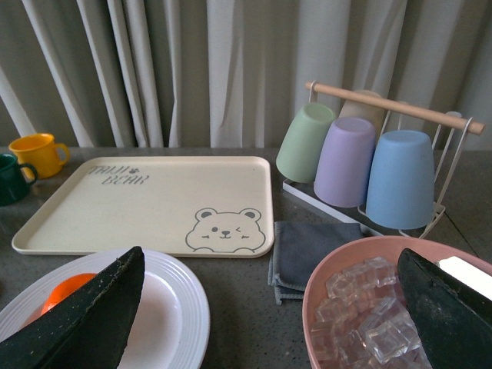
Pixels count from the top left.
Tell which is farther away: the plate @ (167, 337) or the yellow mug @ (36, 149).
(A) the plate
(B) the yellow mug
B

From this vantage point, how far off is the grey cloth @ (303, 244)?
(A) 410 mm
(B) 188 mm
A

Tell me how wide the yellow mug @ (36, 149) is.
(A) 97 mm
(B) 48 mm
A

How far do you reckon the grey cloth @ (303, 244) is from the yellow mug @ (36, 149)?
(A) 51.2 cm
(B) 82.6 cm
A

